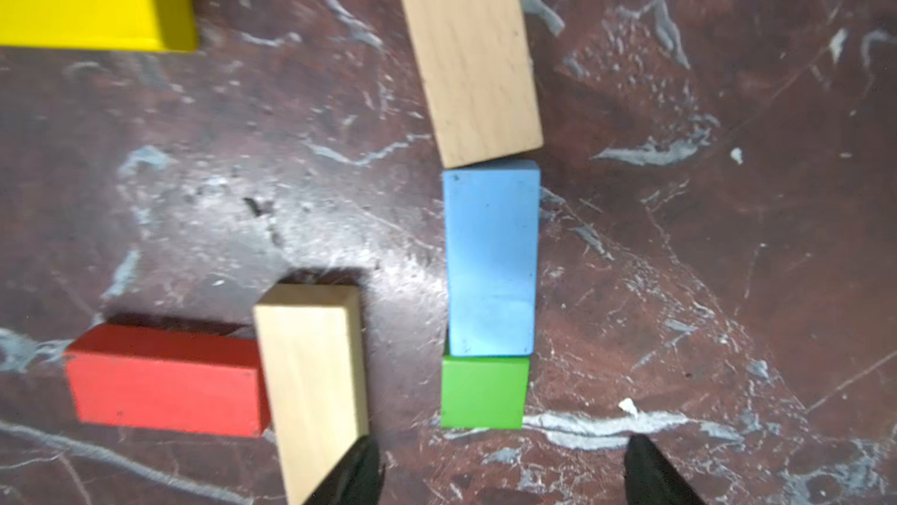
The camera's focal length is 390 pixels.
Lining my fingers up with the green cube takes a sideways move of 0.7 cm to the left.
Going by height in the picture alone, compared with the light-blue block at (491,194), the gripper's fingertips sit lower.
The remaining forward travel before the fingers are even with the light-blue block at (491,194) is 4.6 cm.
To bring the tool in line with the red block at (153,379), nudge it left.
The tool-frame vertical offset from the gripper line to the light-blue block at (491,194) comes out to 4.5 cm up.
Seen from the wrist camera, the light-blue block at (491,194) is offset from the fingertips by 0.4 cm to the left.
